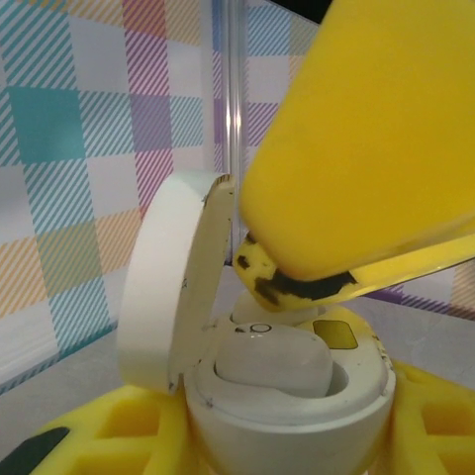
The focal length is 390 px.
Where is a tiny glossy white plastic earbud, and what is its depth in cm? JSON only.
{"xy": [284, 358], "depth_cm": 6.7}
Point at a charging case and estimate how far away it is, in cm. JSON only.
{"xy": [252, 430], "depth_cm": 5.5}
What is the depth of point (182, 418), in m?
0.063
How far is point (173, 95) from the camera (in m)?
0.668
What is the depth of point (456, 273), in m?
0.715
